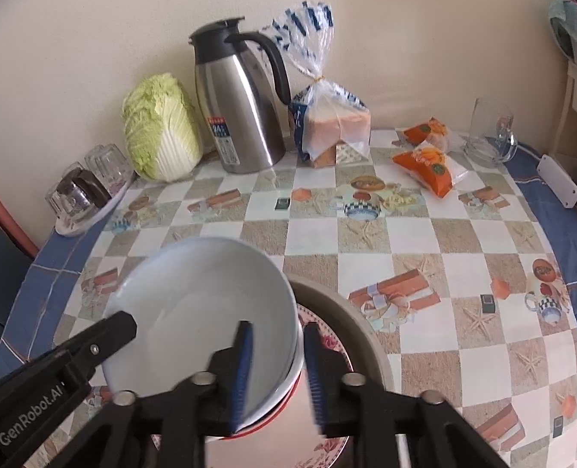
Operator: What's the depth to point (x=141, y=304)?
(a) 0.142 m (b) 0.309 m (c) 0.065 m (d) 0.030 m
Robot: a
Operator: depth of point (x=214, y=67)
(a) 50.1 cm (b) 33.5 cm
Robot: b
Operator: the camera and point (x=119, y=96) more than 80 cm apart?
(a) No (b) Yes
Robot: a
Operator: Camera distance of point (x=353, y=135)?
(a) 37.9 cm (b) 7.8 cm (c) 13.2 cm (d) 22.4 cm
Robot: a
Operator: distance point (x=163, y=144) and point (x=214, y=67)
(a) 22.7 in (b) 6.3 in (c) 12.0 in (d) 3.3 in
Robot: b
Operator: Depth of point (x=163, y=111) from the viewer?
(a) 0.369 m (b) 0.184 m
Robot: a
